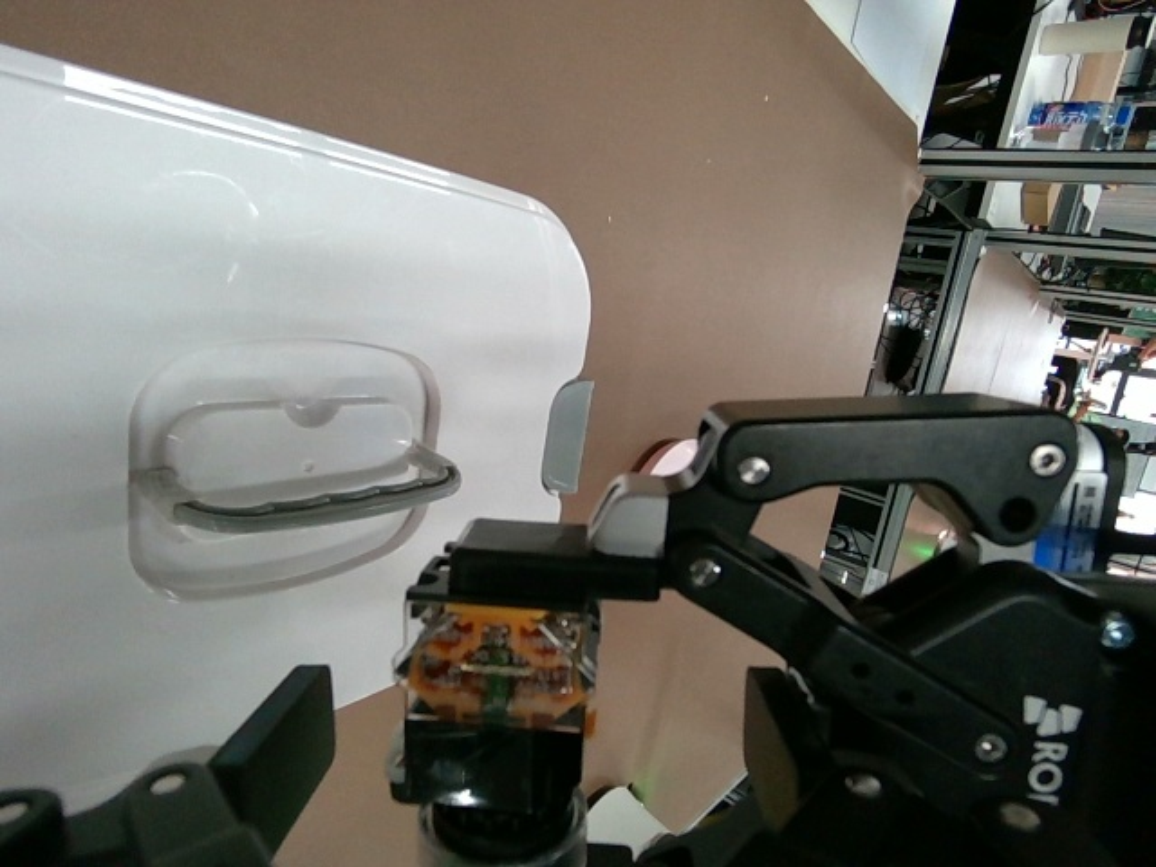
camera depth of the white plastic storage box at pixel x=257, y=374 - 10 in.
